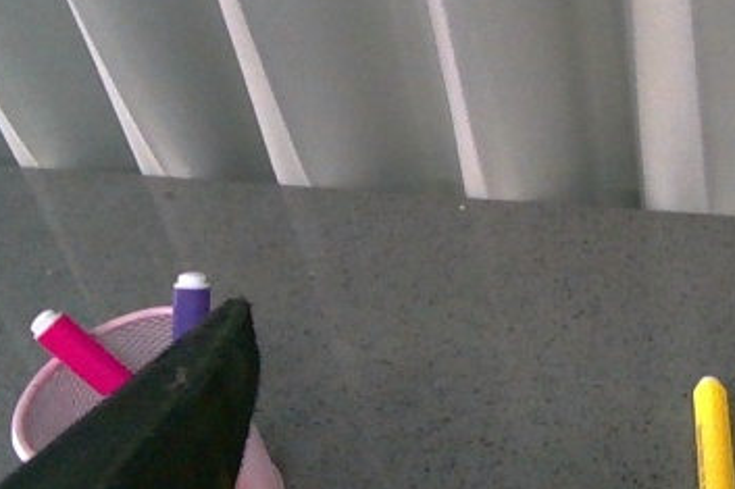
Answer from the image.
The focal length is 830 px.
### As seen from the camera, a string stretched from the gripper to the cup at pixel (57, 400) would run in which direction, left or right?
left

### Which edge of the image, left or right, is the gripper closer to than the purple pen at pixel (190, 290) is?
right

### After rotating the picture a whole turn, is the purple pen at pixel (190, 290) on the right or left of the pink pen at pixel (57, 331)?
right

### Rotating the image by a half turn, which half holds the pink pen at pixel (57, 331), left or right?
right

### Turning the photo upside down by spinning it 180 degrees, on which side would the cup at pixel (57, 400) appear, left or right?
right

